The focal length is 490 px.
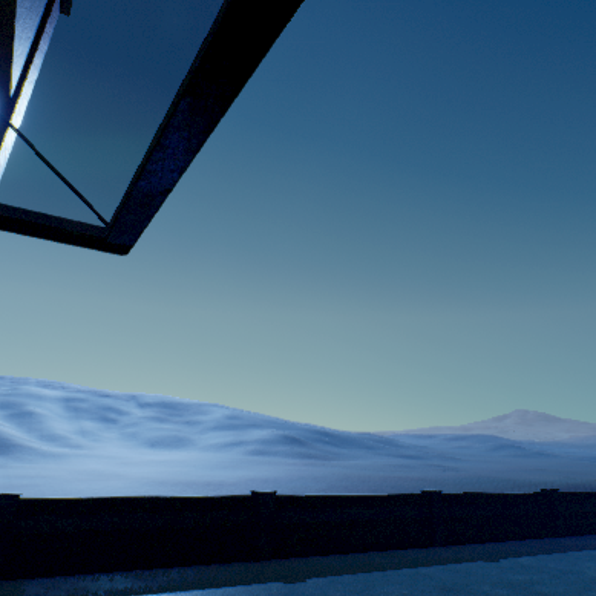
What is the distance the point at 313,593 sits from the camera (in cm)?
1028

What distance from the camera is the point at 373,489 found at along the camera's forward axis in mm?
29035

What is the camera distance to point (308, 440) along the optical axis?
59.6 metres

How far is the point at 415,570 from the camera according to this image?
12.6 meters

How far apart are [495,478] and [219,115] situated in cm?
3880

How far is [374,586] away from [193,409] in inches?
2430

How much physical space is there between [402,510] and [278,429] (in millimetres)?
47044

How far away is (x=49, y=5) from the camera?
16.3 feet

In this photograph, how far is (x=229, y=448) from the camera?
51784mm

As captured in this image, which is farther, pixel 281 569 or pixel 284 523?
pixel 284 523

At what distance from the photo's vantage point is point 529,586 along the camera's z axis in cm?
1115

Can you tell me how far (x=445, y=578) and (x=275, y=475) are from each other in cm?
2185

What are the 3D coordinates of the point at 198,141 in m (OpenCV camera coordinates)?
(-0.60, -0.96, 2.90)

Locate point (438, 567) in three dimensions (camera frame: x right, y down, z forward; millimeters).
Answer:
(3509, 6464, 12994)

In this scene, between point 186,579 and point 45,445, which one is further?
point 45,445

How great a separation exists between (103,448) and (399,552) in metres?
41.1

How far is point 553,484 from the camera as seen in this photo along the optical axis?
3416 centimetres

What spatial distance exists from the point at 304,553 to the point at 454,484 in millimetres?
21923

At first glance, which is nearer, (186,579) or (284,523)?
(186,579)

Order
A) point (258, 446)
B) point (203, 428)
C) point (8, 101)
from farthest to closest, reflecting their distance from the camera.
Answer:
point (203, 428) > point (258, 446) > point (8, 101)

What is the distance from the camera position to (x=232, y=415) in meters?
66.8

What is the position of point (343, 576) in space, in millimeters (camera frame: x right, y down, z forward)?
(1062, 5997, 11798)

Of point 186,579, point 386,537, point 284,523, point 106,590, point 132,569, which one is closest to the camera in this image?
point 106,590
